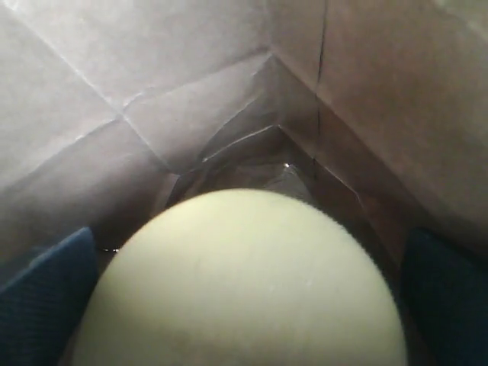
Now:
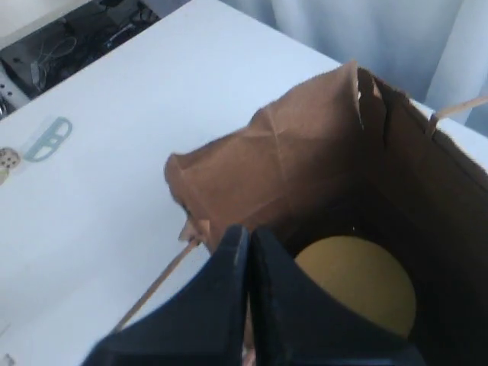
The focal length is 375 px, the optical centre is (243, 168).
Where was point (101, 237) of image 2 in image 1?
out of view
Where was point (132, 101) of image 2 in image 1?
out of view
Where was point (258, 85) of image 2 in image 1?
out of view
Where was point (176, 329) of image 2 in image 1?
on the gripper
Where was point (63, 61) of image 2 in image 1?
out of view
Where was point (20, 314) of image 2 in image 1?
out of view
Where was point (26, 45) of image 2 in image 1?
out of view
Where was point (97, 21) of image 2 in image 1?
out of view
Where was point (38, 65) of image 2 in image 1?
out of view
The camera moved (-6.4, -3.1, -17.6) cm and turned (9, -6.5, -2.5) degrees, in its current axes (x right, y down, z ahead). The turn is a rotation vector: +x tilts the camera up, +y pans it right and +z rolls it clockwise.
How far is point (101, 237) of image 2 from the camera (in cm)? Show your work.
In image 1: out of view, so can't triangulate
Depth by eye ≈ 54.1 cm
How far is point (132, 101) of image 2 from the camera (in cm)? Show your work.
In image 1: out of view, so can't triangulate
Depth by eye ≈ 70.3 cm
